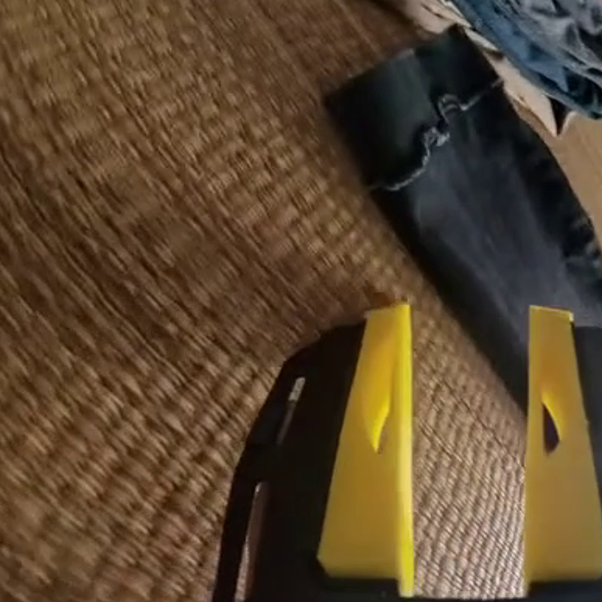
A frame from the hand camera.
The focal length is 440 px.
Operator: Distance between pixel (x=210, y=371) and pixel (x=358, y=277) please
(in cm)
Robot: about 10.8 cm
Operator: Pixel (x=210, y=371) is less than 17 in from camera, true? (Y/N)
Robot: Y
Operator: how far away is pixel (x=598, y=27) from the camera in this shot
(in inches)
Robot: about 16.6 in
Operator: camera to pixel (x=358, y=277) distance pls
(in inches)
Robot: about 10.5 in
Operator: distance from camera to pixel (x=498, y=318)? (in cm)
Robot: about 32.4 cm
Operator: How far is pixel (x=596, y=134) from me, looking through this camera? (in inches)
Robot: about 31.7 in
